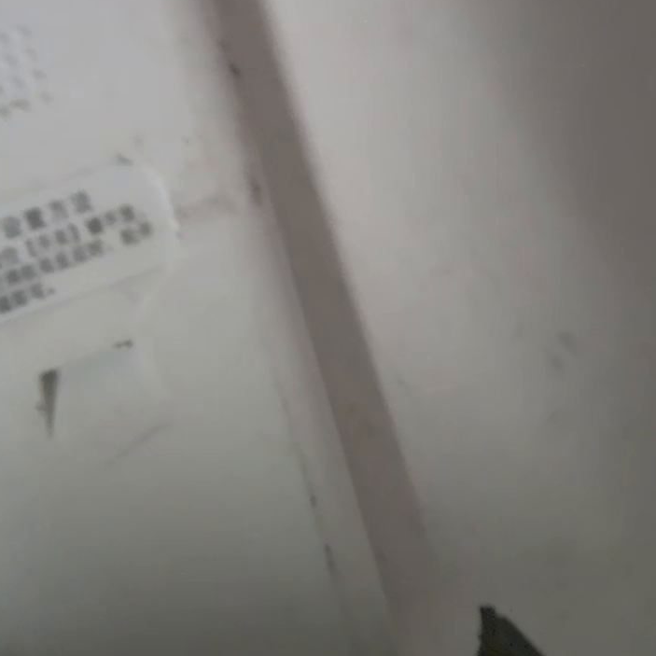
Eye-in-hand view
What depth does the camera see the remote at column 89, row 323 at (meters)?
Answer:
Depth: 0.077 m.
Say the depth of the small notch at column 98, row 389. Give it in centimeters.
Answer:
Roughly 7.7 cm.
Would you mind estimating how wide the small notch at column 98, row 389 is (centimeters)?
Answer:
Looks like 1.4 cm.
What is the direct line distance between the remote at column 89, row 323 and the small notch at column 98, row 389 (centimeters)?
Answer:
I'd say 0.8 cm.
